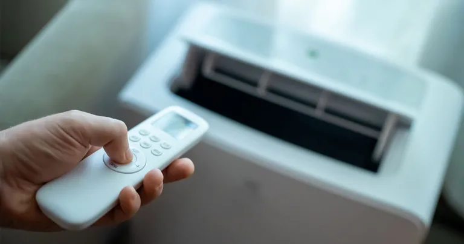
distance from camera to the dark vent opening: 0.667 metres
farther from lens, the white plastic casing near [108, 183] or pixel [37, 5]: pixel [37, 5]
the remote control button near [128, 166] camera distance: 0.508 metres
viewer distance to the remote control display screen: 0.557 metres
pixel [144, 181] z distance from camera: 0.496 metres
distance camera to pixel [103, 140]: 0.492 metres
pixel [192, 80] camera depth: 0.682 metres
direct distance the remote control display screen near [175, 125]–the remote control button near [128, 166]: 0.065 metres
